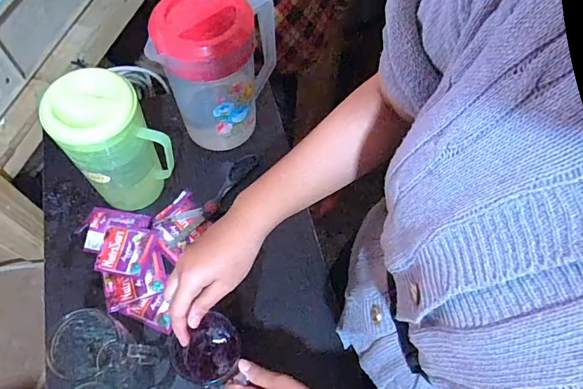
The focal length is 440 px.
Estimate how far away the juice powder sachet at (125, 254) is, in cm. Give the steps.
Endpoints: (95, 269), (154, 232)
Real size ≈ 9.9 cm
Size in pixels = √((154 − 95)² + (269 − 232)²) = 70 px
Depth = focal length × real size ÷ size in pixels = 440 × 9.9 ÷ 70 = 62.2 cm
